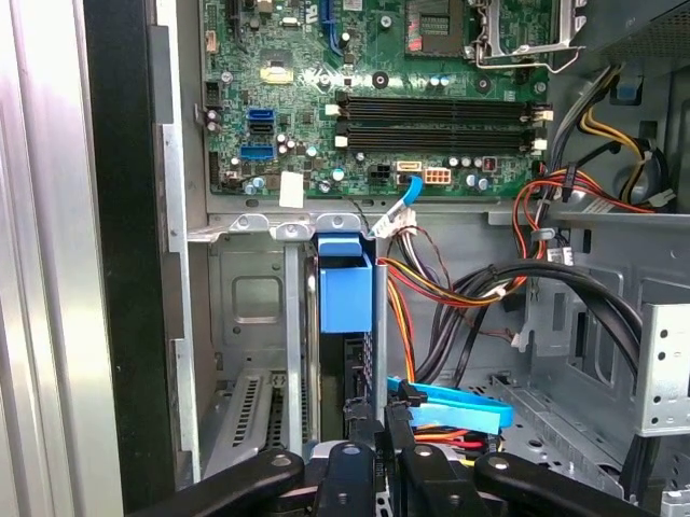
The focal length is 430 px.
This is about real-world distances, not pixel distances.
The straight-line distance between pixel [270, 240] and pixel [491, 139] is 179 mm.
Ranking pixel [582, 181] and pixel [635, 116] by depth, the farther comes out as pixel [635, 116].
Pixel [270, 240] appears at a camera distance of 320 mm.
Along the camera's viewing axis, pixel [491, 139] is 309 mm out.
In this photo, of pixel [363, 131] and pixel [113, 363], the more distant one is pixel [363, 131].
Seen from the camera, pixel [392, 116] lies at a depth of 299 mm.
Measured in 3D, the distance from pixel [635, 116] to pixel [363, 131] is 222 mm.
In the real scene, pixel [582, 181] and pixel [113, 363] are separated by 296 mm, point to point.
